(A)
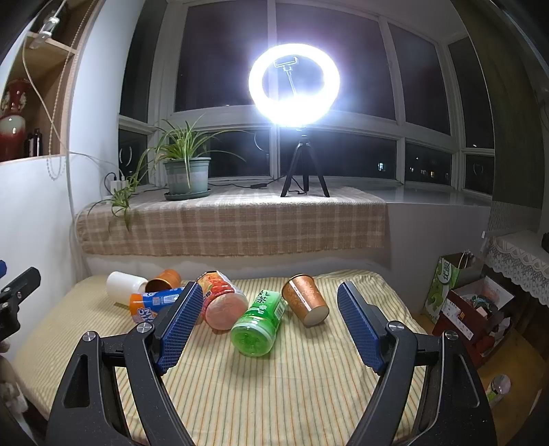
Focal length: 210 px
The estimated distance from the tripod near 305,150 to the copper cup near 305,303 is 39 cm.
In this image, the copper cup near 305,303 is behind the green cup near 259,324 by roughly 7 cm.
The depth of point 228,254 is 51 cm.
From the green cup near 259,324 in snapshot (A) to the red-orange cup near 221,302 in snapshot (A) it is 8 cm.
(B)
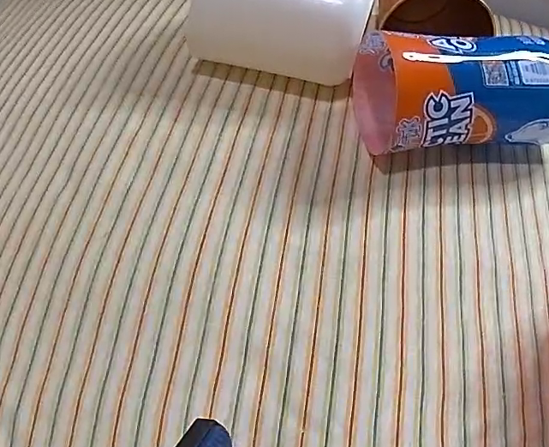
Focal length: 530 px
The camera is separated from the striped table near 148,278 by 23 cm.
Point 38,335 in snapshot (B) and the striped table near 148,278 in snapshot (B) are 6 cm apart.
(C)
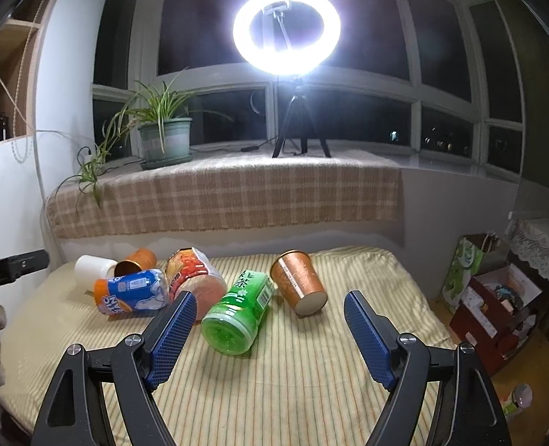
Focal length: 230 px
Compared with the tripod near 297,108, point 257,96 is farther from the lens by 57 cm.
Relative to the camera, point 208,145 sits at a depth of 112 cm.
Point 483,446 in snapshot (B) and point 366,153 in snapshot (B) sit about 16 cm from each other.
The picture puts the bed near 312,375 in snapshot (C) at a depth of 21 cm.
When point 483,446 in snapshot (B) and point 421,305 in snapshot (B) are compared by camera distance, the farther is point 421,305 in snapshot (B).
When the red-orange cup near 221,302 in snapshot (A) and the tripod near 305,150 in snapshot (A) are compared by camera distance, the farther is the tripod.
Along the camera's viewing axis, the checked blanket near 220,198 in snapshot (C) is 43 cm out.
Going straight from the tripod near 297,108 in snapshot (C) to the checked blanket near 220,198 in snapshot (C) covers 27 cm.
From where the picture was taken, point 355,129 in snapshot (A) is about 116 cm away.
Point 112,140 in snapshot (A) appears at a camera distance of 62 cm.
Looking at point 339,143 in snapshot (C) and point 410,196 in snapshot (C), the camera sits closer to point 410,196 in snapshot (C).
